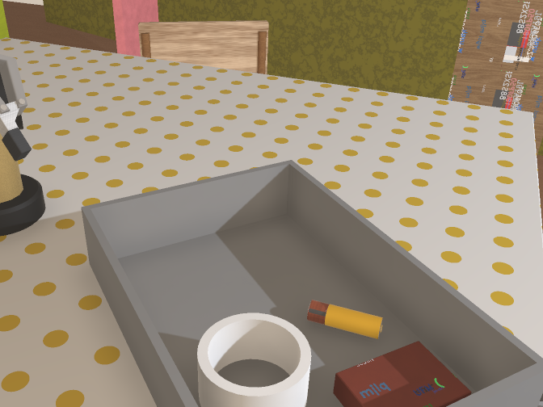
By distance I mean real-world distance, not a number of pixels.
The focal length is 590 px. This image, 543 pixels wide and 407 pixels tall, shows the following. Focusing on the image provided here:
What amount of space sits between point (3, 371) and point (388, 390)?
335mm

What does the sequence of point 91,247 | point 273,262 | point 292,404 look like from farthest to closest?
point 273,262
point 91,247
point 292,404

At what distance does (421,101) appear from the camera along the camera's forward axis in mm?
1129

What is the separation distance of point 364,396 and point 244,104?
0.708m

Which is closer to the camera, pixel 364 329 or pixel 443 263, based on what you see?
pixel 364 329

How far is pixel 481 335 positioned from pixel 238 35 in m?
1.599

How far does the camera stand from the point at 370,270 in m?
0.618

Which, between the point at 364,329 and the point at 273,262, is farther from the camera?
the point at 273,262

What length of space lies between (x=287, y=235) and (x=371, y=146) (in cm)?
30.2

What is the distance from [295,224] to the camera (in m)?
0.735

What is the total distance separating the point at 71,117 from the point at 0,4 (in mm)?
576

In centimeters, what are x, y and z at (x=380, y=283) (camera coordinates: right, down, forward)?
(11.1, 8.2, 60.8)

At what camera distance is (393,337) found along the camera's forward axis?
0.571 metres

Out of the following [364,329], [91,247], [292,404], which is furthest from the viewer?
[91,247]

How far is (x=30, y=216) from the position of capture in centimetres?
70.5

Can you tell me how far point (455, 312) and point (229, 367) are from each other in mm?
204

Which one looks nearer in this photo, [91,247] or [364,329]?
[364,329]

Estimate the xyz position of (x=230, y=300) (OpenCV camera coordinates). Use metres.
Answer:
(-0.042, 0.101, 0.607)

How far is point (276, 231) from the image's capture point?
72.1 centimetres

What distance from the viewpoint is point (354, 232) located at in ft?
2.065

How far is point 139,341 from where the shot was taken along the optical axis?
49.5 cm

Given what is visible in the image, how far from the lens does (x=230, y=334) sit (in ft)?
1.688

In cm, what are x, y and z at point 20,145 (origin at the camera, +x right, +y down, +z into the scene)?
(-18.0, -4.1, 41.6)
